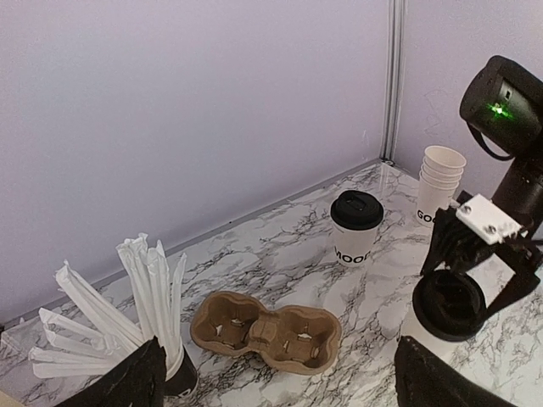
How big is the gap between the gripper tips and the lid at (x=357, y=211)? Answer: I estimate 0.378 m.
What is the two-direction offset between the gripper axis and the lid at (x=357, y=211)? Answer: Move the gripper 0.127 m to the right and 0.102 m down.
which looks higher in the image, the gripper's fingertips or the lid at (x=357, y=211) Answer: In the image, the lid at (x=357, y=211) appears higher than the gripper's fingertips.
